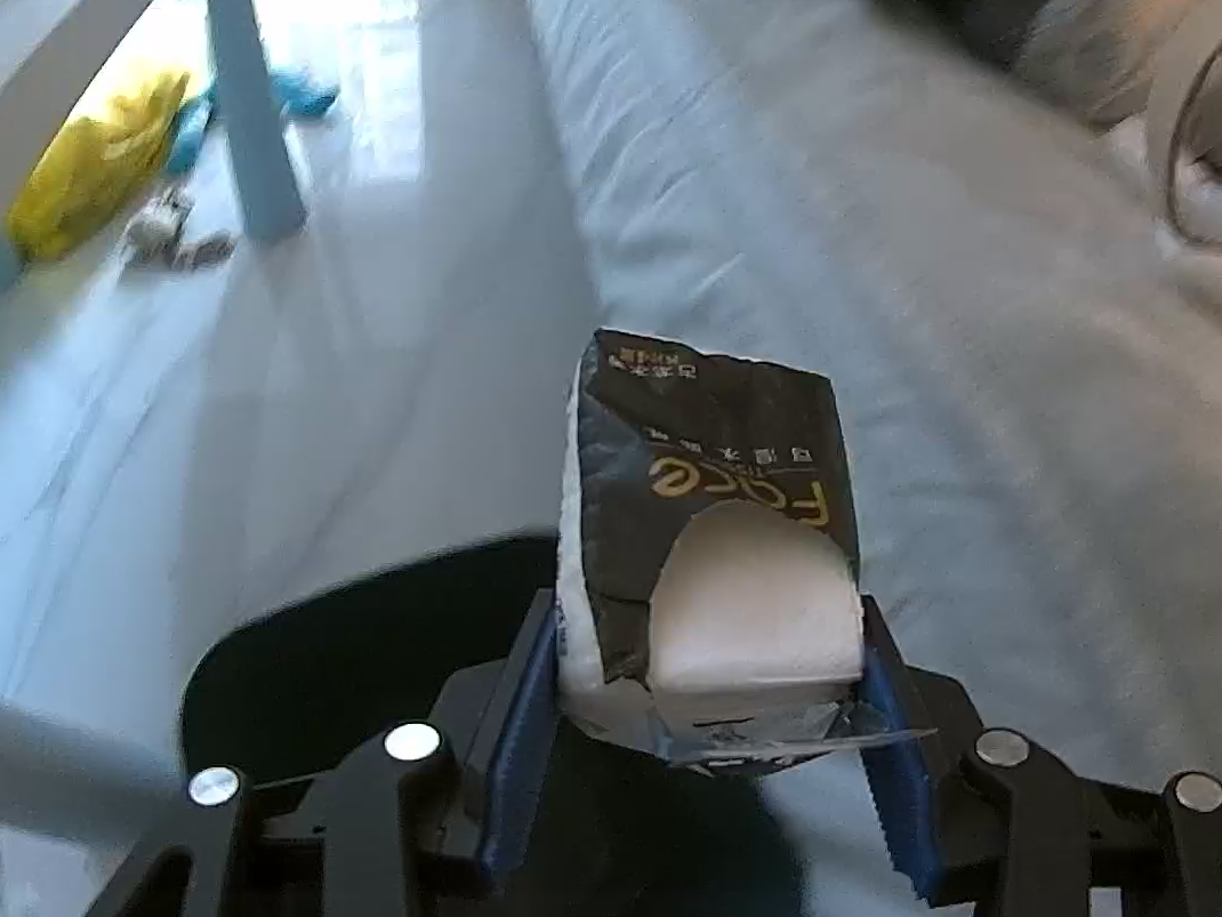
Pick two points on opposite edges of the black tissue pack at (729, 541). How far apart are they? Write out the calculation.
Real span ≈ 4.9 cm
Opposite edges: (560, 569), (855, 521)
Apparent span = √((855 − 560)² + (569 − 521)²) = 299 px
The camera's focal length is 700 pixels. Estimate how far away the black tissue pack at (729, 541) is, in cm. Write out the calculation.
Distance from the camera = focal length × real span ÷ apparent span = 700 × 4.9 ÷ 299 = 11.5 cm
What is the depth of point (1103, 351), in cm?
18.2
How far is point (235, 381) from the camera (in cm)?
58.8
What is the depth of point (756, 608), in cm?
10.3
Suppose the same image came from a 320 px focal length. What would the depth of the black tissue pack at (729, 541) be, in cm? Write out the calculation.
Distance from the camera = focal length × real span ÷ apparent span = 320 × 4.9 ÷ 299 = 5.2 cm
